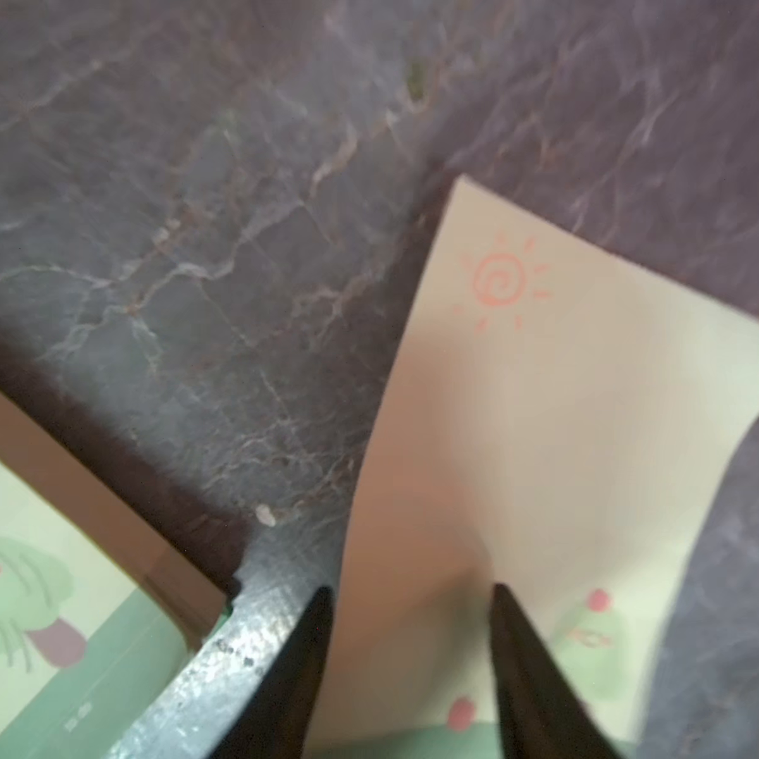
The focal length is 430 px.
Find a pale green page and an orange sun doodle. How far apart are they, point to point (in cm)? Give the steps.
Pale green page: pixel (579, 391), depth ≈ 10.0 cm
Orange sun doodle: pixel (503, 288), depth ≈ 9.7 cm
Gap across the image ≈ 2.9 cm
Depth gap = 10.0 − 9.7 = 0.3 cm
Straight-line distance = √(gap across the image² + depth gap²) = √(2.9² + 0.3²) = 2.9 cm
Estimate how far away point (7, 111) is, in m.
0.087
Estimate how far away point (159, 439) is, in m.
0.097
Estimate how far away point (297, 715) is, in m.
0.066
